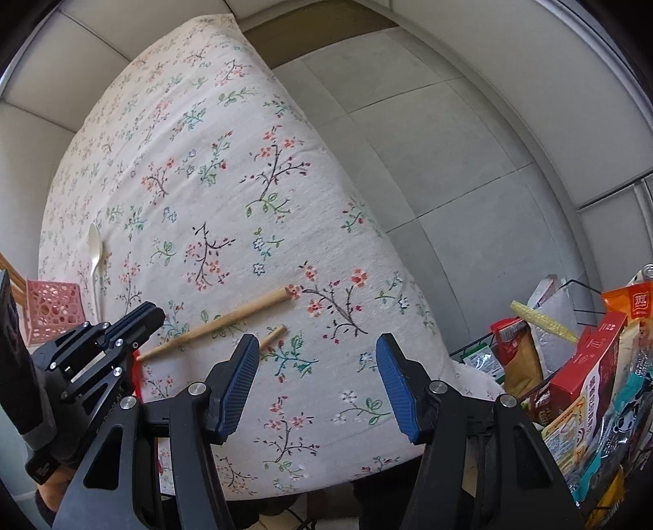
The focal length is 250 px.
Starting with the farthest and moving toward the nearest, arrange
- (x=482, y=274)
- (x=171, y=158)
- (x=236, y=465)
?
(x=482, y=274)
(x=171, y=158)
(x=236, y=465)

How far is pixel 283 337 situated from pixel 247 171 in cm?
13.3

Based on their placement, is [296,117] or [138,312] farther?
[296,117]

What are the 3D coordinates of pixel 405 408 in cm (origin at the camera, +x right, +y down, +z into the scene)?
(3.0, 4.5, 7.3)

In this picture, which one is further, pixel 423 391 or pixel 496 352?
pixel 496 352

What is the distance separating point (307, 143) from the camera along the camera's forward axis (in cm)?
18.3

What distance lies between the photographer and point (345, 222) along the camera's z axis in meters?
0.167

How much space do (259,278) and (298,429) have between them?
0.120 metres

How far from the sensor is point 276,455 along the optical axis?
170mm

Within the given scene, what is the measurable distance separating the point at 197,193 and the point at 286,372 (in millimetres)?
168

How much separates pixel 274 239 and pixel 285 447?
0.545 ft

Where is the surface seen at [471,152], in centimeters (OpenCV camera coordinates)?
(33.9, -27.4, 43.3)

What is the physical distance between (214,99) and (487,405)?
0.316 m

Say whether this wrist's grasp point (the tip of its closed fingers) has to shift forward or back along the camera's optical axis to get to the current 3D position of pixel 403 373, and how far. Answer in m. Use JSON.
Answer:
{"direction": "back", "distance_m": 0.045}

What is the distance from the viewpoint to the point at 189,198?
0.197m

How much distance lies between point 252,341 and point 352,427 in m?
0.110

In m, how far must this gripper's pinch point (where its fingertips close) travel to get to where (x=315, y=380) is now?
0.053

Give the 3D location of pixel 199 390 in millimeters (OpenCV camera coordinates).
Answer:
(-41, 39, 72)

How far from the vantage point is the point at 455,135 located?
0.442 m

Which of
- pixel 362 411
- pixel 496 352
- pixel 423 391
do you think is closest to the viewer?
pixel 423 391

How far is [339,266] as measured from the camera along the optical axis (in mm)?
165

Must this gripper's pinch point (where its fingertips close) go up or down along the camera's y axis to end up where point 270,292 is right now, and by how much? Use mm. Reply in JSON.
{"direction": "up", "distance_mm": 24}

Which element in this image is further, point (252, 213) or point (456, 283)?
point (456, 283)

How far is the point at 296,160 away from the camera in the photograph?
175 mm

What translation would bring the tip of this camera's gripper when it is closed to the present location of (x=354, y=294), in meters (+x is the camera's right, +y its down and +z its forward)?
(0.022, -0.024, 0.033)

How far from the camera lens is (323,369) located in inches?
6.53

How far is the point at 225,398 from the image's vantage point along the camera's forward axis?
0.234 feet
